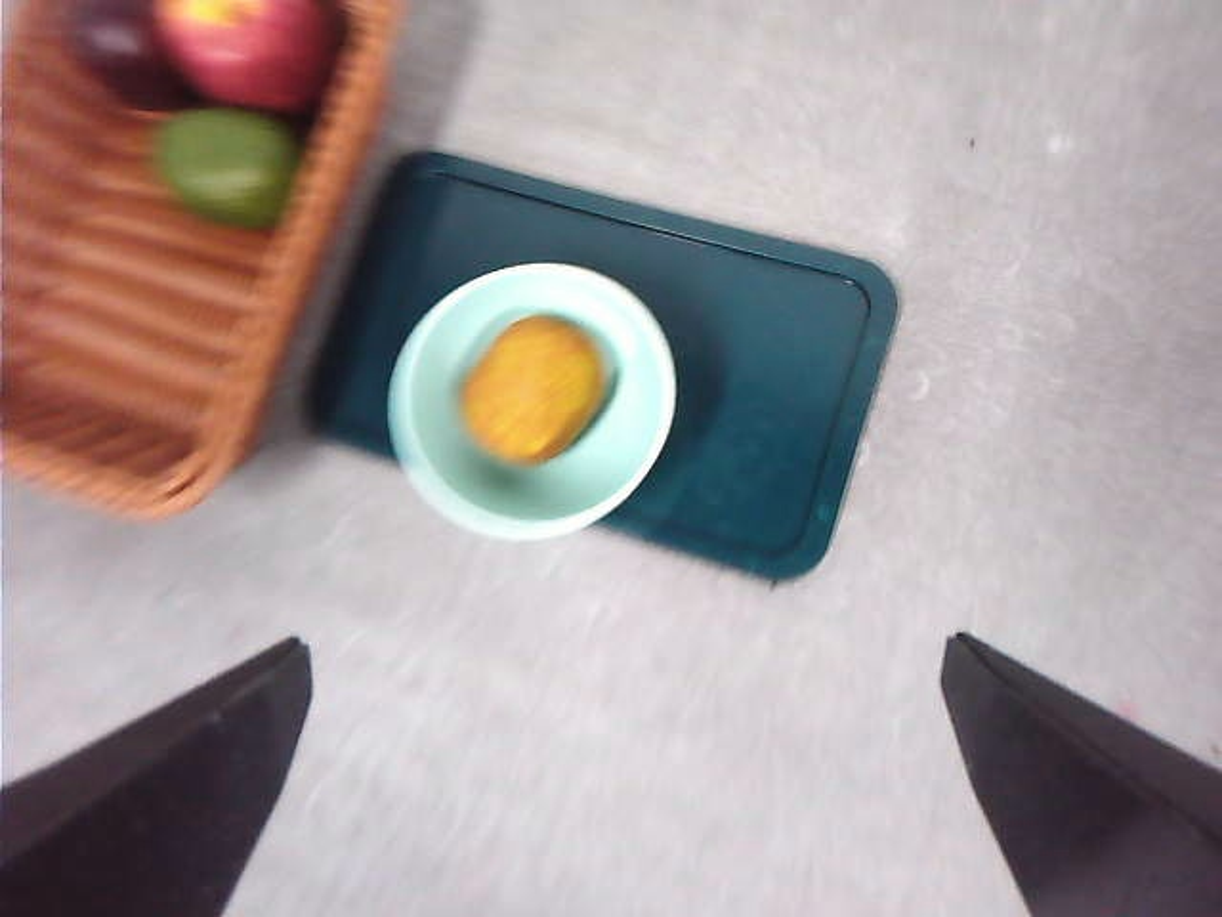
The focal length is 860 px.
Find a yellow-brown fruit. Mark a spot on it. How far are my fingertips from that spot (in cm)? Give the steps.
Where the fingertips would meet: at (633, 662), depth ≈ 12.3 cm
Yellow-brown fruit: at (226, 167), depth ≈ 40.2 cm
Ahead = object depth − fingertip depth = 40.2 − 12.3 = 27.9 cm
Right of the fingertips ≈ -18.7 cm
Down from the fingertips ≈ -16.4 cm
Total distance = √(ahead² + right² + down²) = √(27.9² + (-18.7)² + (-16.4)²) = 37.4 cm
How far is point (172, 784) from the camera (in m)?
0.092
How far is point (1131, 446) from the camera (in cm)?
39.3
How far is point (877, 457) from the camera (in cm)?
40.5
